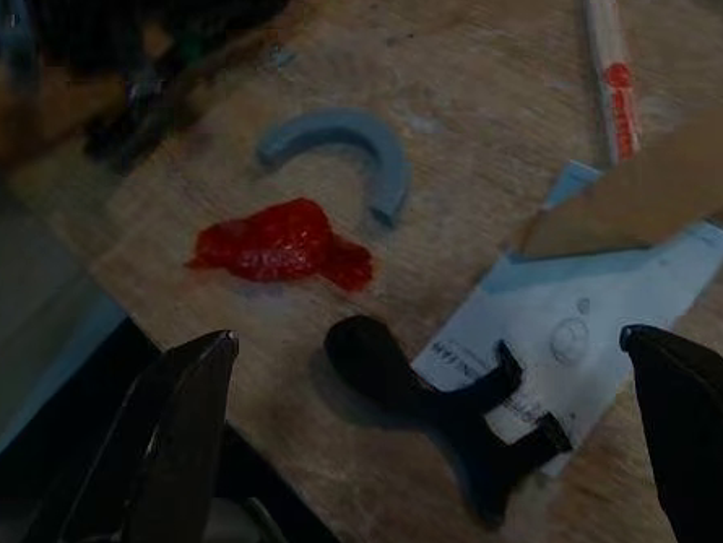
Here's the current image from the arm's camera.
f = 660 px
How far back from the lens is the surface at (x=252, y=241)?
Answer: about 9.2 in
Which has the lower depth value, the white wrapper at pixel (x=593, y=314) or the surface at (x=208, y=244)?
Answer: the white wrapper at pixel (x=593, y=314)
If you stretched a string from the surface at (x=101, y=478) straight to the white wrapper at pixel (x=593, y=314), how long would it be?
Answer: about 5.9 in
